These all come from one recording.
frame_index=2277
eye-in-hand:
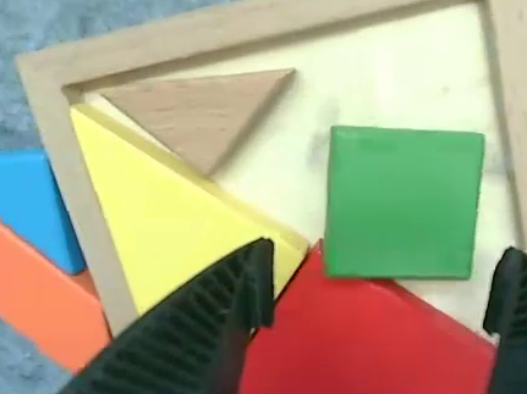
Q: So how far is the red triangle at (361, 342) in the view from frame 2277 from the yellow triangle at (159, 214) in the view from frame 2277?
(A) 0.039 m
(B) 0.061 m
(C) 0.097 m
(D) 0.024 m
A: B
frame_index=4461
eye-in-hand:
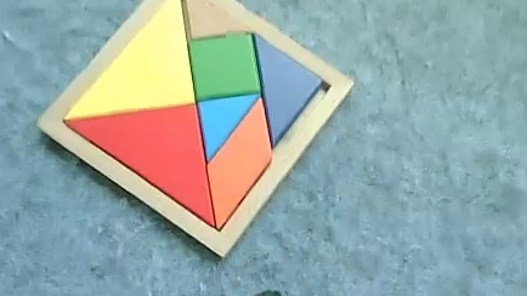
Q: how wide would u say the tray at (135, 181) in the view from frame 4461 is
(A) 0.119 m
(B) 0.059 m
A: A
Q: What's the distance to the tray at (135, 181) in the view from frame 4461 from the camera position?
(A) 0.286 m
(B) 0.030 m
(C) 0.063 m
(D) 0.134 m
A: A
